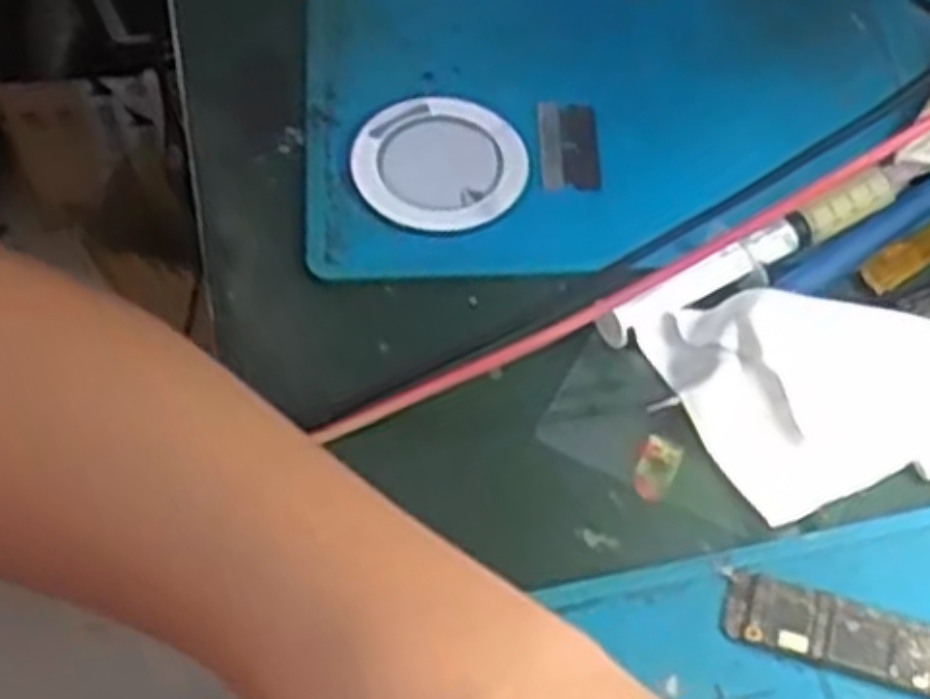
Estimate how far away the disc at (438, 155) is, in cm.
42.2
